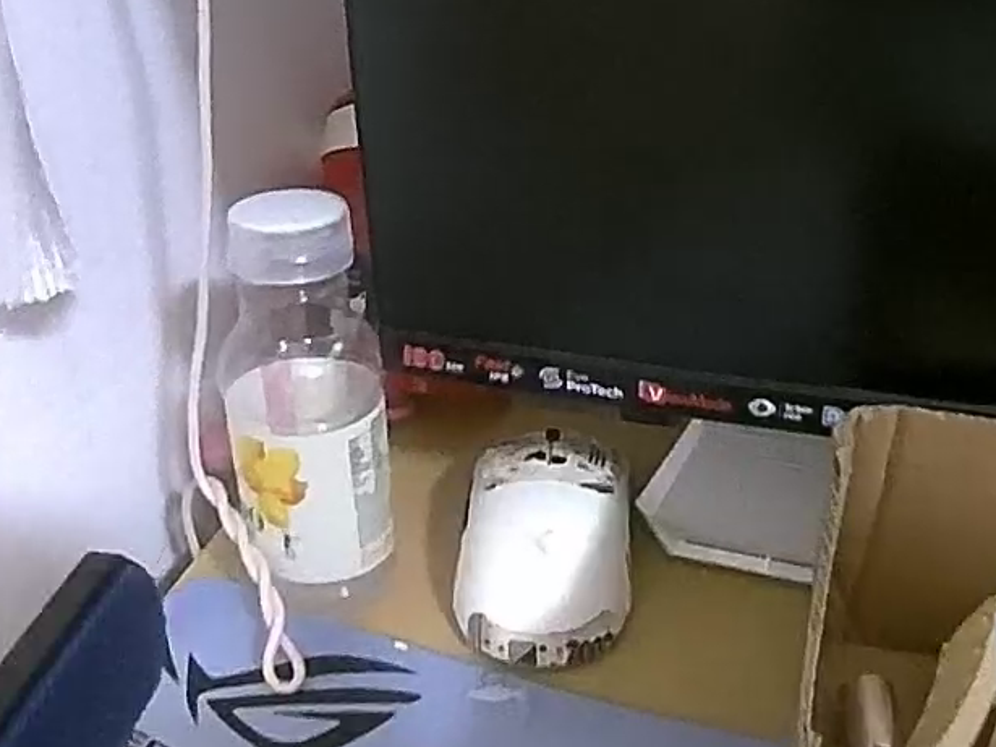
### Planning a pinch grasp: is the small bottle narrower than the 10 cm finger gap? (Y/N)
Y

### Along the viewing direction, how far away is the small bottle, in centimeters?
31.0 cm

